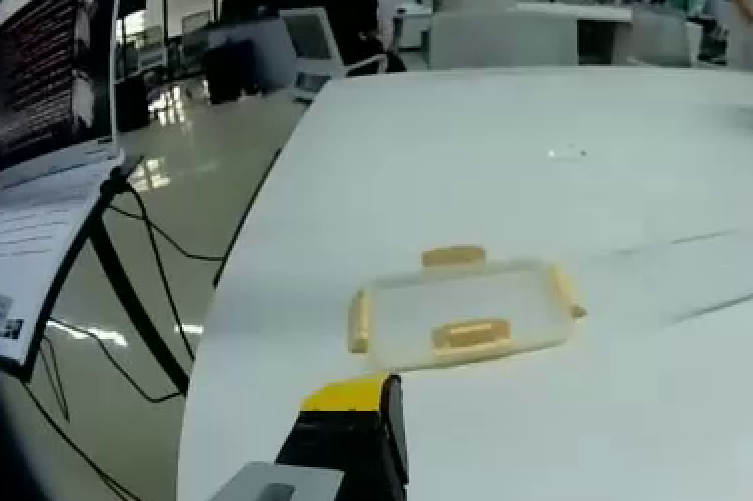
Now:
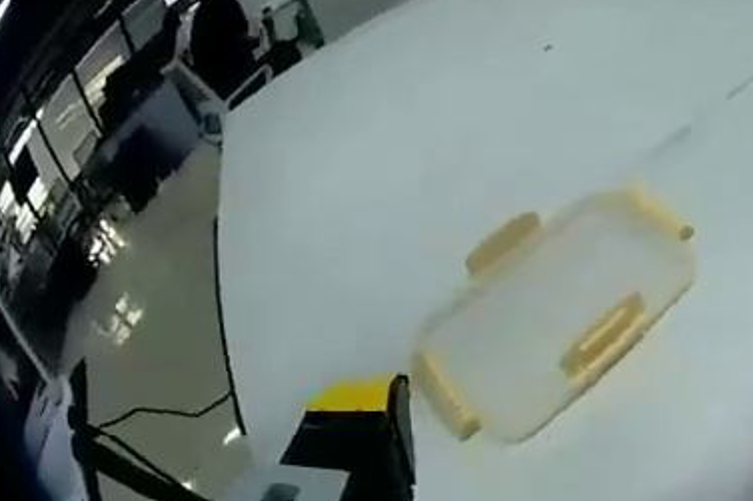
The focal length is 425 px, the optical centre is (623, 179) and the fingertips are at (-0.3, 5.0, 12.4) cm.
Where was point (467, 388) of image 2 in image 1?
[375, 327]
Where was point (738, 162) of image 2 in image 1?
[658, 286]
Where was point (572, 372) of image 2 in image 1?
[439, 345]
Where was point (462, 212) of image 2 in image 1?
[444, 231]
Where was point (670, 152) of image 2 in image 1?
[611, 260]
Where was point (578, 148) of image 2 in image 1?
[549, 227]
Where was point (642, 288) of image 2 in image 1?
[513, 321]
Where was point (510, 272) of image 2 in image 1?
[448, 281]
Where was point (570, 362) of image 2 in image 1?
[439, 337]
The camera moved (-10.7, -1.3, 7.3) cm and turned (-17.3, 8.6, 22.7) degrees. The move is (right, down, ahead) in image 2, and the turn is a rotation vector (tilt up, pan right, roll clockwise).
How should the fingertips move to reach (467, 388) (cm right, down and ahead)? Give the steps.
Same point in image 1: (375, 327)
Lens distortion: too large to triangulate
Depth by eye: about 22.5 cm
Right of the camera: about -9.6 cm
Down from the camera: about 12.8 cm
From the fingertips = (right, down, depth) - fingertips = (-9.6, 12.8, 22.5) - (-0.3, 5.0, 12.4) = (-9.3, 7.8, 10.1) cm
If I closed now, would that point be between the fingertips? no
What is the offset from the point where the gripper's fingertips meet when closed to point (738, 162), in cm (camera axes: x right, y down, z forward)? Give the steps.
Same point in image 1: (658, 286)
Lens distortion: small
Corrected for the turn = (658, 286) rotated by (17.3, -8.6, -22.7) degrees = (608, 150)
Parallax in x = 608 - 738 = -130 px
Pixels from centre = 608 - 623 = -15 px
Depth = (focal length * move right - pixels from centre * move ahead) / parallax = (425 * (-10.7) - (-15) * 7.3) / (-130) = (-4547.5 - (-109.5)) / (-130) = -4438 / (-130) = 34.1 cm
Right of the camera = (x - centre x) * depth / focal length = (738 - 623) * 34.1 / 425 = 9.2 cm
Down from the camera = (y - centre y) * depth / focal length = (162 - 179) * 34.1 / 425 = -1.4 cm
From the fingertips = (right, down, depth) - fingertips = (9.2, -1.4, 34.1) - (-0.3, 5.0, 12.4) = (9.5, -6.4, 21.7) cm
If I closed now, would that point be between the fingertips? no
